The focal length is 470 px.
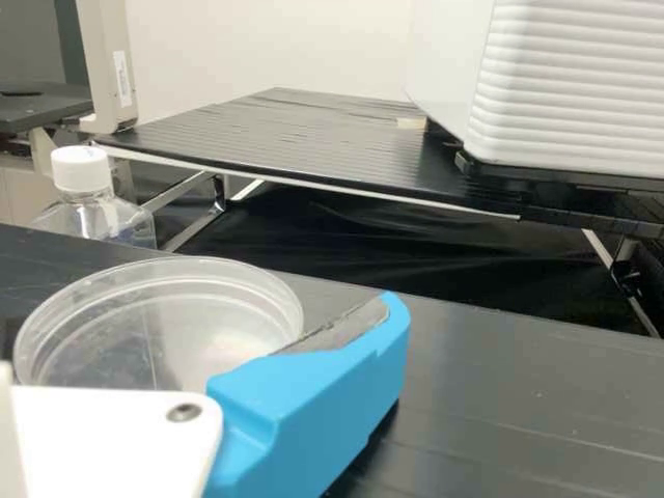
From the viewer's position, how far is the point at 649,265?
57.7 centimetres

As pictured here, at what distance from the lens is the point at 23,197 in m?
0.48

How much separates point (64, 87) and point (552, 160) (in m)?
0.54

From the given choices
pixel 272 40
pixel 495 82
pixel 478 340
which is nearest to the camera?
pixel 478 340

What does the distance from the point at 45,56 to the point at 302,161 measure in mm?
1021

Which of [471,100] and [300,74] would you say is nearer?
[471,100]

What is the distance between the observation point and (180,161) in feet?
1.47

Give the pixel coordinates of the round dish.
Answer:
[157, 322]

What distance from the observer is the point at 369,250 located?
67.9 centimetres

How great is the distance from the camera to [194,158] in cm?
44.0

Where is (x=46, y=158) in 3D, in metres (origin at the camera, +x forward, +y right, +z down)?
(0.459, -0.278, -0.088)

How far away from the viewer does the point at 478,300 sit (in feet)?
1.82

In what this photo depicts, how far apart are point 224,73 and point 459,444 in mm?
1038

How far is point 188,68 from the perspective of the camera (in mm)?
1052

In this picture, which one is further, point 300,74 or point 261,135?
point 300,74

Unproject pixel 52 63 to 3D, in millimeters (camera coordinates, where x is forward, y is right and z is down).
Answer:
(1133, -674, -446)

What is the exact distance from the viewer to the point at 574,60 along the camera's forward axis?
281 mm

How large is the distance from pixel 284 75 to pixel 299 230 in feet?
1.47
